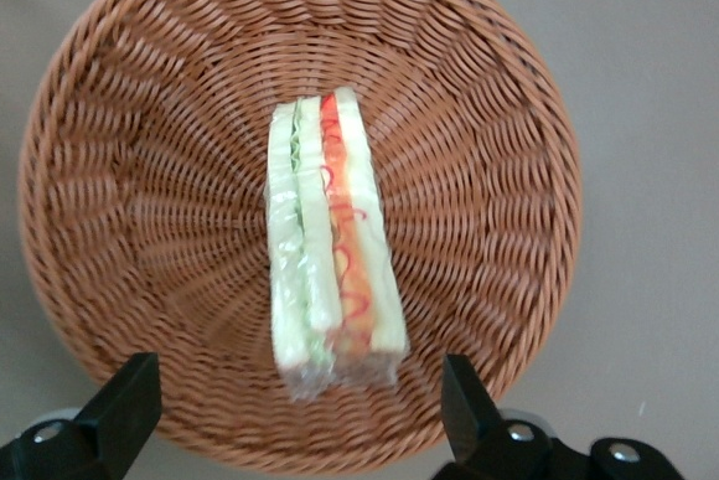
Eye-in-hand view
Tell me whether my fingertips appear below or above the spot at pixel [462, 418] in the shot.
above

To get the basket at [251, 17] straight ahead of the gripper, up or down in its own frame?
up

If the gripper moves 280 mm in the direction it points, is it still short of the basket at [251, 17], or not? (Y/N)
N

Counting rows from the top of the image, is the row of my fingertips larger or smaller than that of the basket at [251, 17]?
larger

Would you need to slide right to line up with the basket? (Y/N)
N

